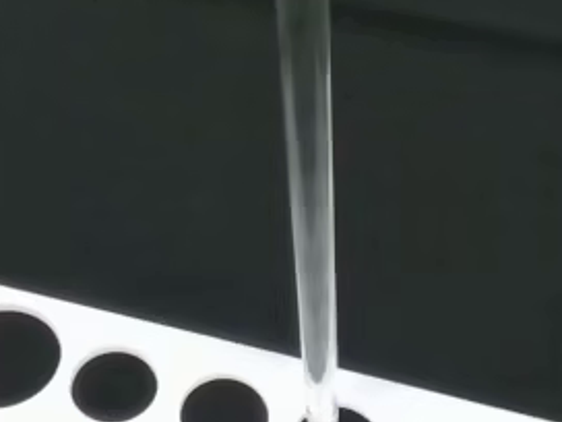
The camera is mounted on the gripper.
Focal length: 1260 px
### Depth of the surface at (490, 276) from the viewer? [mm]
455 mm

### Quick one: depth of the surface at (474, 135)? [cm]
49.9 cm

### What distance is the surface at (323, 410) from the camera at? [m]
0.308 m

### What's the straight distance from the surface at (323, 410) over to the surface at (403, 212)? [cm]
17.5 cm

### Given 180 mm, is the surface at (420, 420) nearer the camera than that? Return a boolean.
false

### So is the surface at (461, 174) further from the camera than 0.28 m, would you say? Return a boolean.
true

